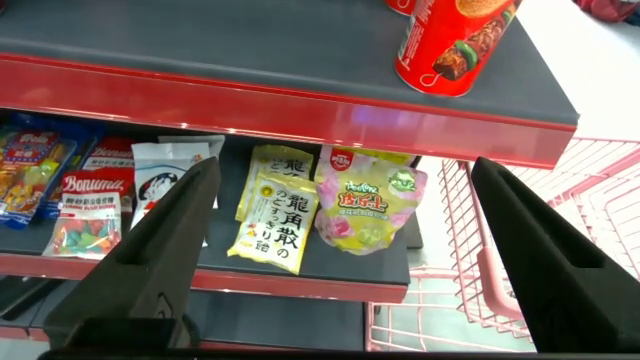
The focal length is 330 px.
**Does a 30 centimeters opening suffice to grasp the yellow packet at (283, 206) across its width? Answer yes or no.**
yes

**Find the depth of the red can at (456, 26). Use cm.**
21.5 centimeters

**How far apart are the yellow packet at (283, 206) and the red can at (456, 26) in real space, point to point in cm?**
47.3 centimeters

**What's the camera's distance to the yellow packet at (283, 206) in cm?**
63.4 centimeters

